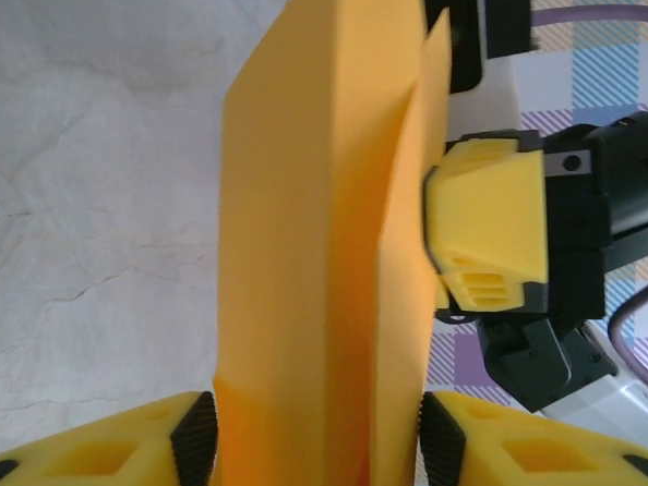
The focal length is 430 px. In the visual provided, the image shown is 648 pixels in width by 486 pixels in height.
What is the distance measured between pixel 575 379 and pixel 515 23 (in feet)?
0.68

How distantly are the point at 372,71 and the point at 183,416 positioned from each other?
7.4 centimetres

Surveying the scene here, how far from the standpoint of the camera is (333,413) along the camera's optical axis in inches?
3.07

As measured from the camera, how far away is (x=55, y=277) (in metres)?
0.21

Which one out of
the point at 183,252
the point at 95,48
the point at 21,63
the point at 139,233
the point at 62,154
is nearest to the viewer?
the point at 21,63

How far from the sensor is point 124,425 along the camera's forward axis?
0.07 metres

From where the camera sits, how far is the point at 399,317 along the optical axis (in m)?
0.09

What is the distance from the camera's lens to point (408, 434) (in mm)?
86

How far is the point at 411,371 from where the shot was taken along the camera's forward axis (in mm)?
88

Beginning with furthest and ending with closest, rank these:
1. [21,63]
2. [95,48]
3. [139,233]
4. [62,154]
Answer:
1. [139,233]
2. [95,48]
3. [62,154]
4. [21,63]

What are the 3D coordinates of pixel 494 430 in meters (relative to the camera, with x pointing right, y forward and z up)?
(0.028, 0.070, -0.031)

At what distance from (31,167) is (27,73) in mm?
45

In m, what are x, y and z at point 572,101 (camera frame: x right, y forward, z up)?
(0.361, 0.631, 0.206)

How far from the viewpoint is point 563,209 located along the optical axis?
0.16m

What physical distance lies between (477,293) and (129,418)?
9.8 centimetres

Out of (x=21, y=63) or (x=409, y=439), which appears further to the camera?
(x=21, y=63)

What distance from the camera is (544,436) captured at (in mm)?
69

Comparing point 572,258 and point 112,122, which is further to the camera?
point 112,122

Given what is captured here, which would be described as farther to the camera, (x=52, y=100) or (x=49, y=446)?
(x=52, y=100)

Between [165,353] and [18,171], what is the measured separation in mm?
168

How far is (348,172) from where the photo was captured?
81 mm

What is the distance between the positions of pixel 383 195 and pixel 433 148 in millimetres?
36

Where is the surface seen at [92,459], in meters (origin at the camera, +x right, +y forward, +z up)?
(-0.038, 0.068, -0.036)
